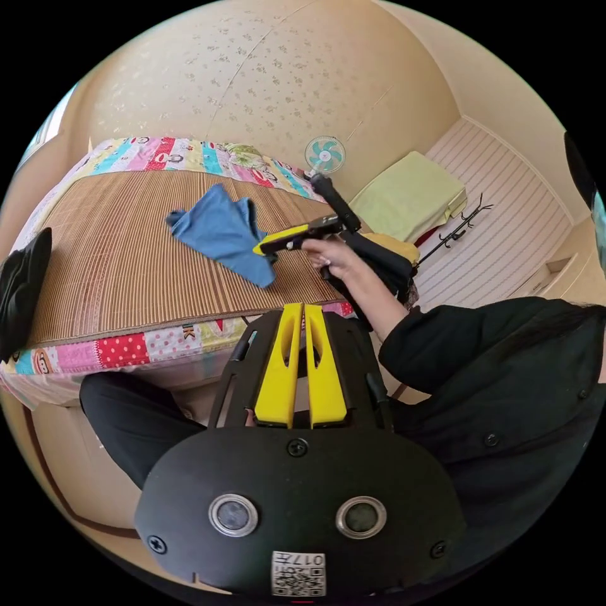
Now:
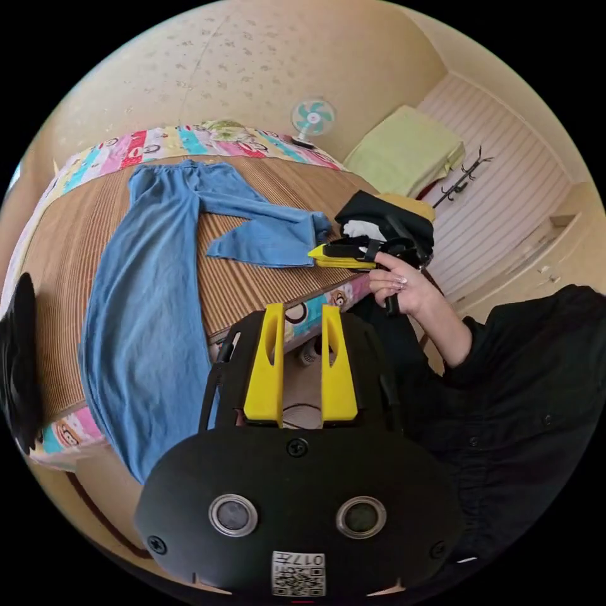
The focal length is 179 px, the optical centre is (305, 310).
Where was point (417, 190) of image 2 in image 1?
[415, 236]
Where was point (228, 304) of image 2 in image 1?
[201, 301]
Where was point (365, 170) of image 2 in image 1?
[369, 213]
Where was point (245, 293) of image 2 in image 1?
[217, 296]
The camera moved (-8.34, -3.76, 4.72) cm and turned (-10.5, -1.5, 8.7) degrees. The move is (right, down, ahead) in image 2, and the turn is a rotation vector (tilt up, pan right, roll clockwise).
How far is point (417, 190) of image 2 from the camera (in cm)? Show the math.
Match in image 1: (415, 236)
Lens distortion: too large to triangulate
Estimated depth ≈ 166.0 cm
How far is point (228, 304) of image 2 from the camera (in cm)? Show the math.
Match in image 1: (201, 301)
Lens distortion: too large to triangulate
Estimated depth ≈ 29.6 cm
